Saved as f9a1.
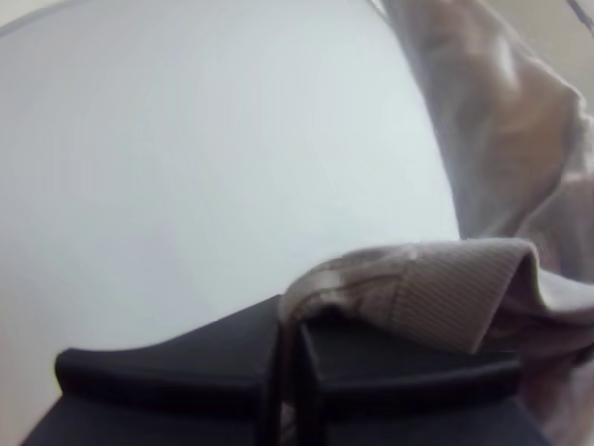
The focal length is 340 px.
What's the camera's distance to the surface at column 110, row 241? 51.6 cm
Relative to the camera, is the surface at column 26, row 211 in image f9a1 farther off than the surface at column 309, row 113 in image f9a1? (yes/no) No
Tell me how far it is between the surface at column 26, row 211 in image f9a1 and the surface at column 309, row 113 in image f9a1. 62.7 cm
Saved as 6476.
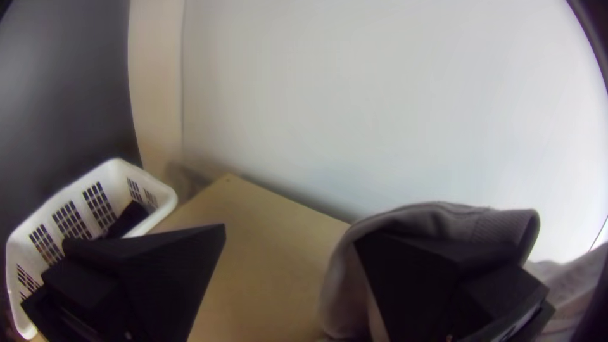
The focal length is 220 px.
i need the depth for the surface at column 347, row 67 42.3 cm
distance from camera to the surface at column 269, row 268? 35.7 cm
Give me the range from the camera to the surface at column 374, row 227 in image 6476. 8.7 cm
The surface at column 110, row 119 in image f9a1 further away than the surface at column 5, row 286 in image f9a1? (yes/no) Yes
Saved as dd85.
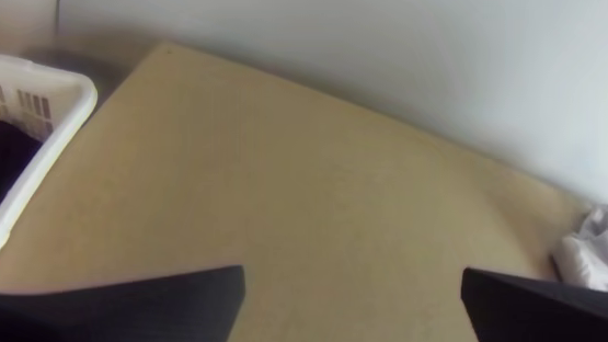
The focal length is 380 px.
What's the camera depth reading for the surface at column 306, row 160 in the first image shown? 70.4 cm
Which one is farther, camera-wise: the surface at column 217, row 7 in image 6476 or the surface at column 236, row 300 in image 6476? The surface at column 217, row 7 in image 6476
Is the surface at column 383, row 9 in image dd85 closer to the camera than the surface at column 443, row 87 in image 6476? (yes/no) No
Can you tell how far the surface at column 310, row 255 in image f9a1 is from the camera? 64.9 cm
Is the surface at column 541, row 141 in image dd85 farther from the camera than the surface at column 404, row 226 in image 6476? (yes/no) Yes
